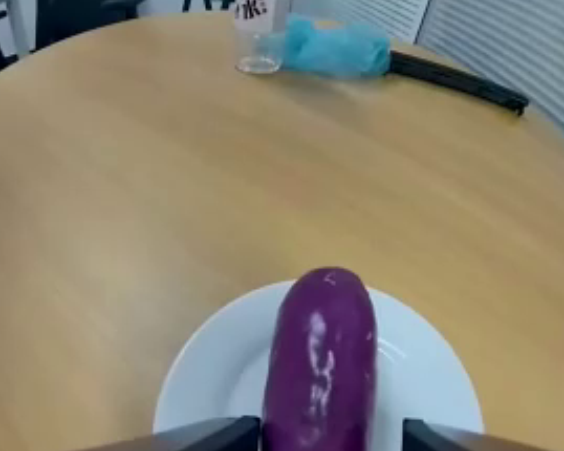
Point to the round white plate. x=217, y=378
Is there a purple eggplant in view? Yes
